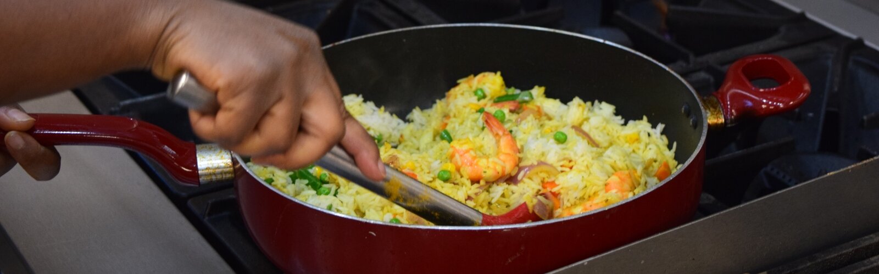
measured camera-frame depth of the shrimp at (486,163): 84 centimetres
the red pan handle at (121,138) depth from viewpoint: 76 centimetres
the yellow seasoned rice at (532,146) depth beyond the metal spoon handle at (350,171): 19 centimetres
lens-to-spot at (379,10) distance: 112 centimetres
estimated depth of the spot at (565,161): 87 centimetres
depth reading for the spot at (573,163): 86 centimetres
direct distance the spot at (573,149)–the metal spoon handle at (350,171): 23 centimetres
